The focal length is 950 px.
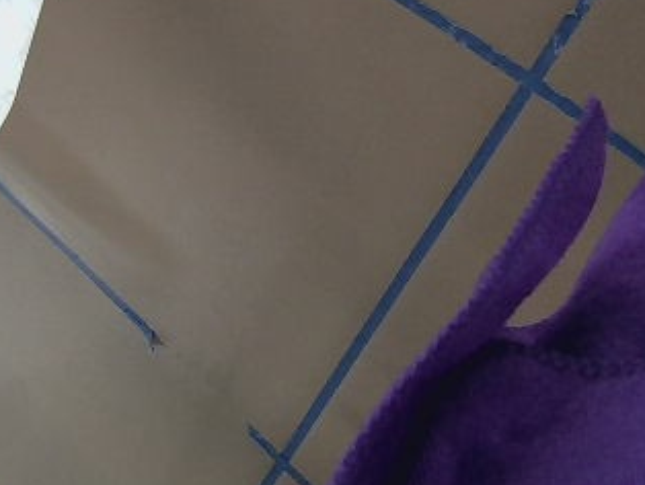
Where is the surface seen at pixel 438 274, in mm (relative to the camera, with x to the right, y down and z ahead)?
(82, 22, 688)

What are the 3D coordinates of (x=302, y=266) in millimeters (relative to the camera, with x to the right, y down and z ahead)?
(-16, 18, 753)

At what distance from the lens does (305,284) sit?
758 mm

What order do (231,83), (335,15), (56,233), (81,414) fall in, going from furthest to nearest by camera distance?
1. (81,414)
2. (56,233)
3. (231,83)
4. (335,15)

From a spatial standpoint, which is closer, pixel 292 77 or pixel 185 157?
pixel 292 77

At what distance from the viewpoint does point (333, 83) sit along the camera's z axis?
68.3 centimetres

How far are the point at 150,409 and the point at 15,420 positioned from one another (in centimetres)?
22.4

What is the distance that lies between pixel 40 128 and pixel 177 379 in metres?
0.267

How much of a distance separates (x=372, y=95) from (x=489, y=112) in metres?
0.087

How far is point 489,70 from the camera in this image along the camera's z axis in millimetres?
616

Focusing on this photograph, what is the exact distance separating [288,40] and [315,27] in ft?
0.084

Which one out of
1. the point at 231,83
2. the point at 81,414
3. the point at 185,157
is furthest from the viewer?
the point at 81,414

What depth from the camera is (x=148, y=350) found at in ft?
2.903

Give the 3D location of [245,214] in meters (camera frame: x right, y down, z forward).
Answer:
(-0.063, -0.023, 0.768)

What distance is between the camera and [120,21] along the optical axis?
77.5 centimetres

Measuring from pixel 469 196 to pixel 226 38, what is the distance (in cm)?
22.4

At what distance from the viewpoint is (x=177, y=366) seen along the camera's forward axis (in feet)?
2.856

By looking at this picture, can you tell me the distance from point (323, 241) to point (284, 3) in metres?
0.183

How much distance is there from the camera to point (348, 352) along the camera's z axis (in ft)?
2.480

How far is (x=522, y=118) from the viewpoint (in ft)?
2.016

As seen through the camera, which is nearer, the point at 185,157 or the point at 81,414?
the point at 185,157

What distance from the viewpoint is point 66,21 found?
809mm

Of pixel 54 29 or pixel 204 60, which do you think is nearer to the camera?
pixel 204 60
